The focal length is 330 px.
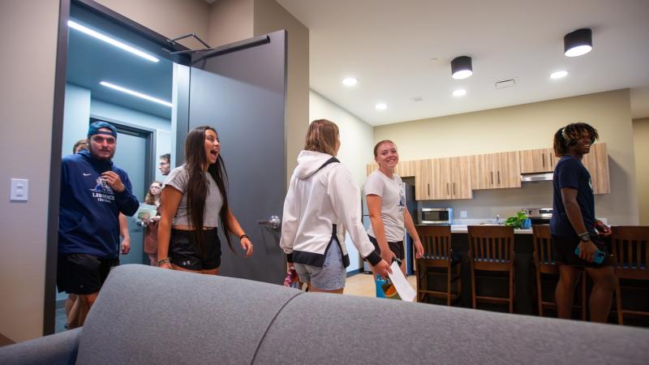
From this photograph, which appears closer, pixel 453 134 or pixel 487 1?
pixel 487 1

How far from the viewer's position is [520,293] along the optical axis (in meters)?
2.98

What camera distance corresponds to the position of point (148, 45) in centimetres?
229

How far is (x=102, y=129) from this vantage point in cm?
194

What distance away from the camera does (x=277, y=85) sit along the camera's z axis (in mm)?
2131

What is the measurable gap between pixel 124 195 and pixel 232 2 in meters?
1.72

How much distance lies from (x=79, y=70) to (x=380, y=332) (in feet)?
15.2

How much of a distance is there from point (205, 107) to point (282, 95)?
0.68 meters

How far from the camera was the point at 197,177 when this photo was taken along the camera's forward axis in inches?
64.7

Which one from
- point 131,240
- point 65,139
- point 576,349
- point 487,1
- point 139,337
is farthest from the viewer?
point 131,240

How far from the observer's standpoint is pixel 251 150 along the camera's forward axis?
2.20 metres

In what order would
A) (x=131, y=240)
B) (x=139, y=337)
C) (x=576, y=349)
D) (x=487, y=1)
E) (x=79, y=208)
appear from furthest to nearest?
(x=131, y=240) > (x=487, y=1) > (x=79, y=208) > (x=139, y=337) > (x=576, y=349)

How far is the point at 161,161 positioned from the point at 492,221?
5251 mm

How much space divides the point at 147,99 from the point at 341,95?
286cm

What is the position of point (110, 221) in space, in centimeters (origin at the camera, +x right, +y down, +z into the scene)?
(-124, 22, 191)

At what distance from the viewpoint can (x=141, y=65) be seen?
3.76 meters

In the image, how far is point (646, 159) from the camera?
21.8 ft

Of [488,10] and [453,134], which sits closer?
[488,10]

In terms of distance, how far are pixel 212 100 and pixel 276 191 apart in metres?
0.89

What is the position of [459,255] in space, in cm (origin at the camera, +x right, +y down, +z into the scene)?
(130, 70, 317)

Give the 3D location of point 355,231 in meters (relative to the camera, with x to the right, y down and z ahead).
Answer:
(0.14, 0.22, 1.49)

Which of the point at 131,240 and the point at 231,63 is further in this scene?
the point at 131,240

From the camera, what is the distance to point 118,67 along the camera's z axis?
12.5 ft
